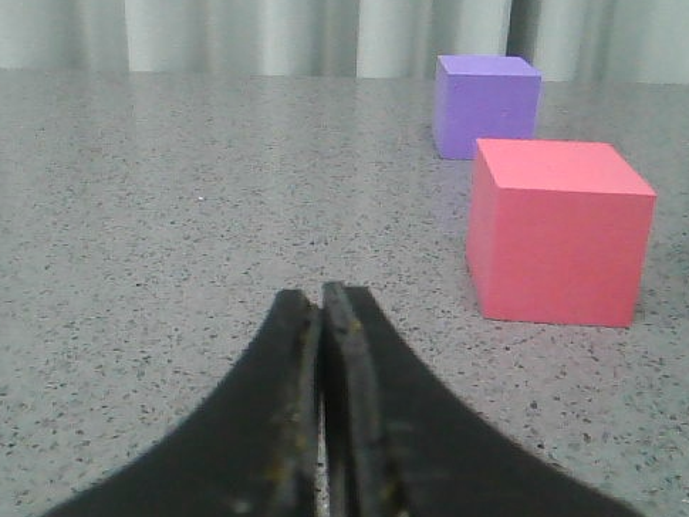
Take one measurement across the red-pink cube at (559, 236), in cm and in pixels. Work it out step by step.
Actual size ≈ 8.0 cm
Edge pixels: (554, 321), (566, 141)
Size in pixels = sqrt((566 - 554)^2 + (321 - 141)^2) = 180 px
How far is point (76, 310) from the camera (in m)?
0.29
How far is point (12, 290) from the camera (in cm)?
30.6
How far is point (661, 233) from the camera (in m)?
0.37
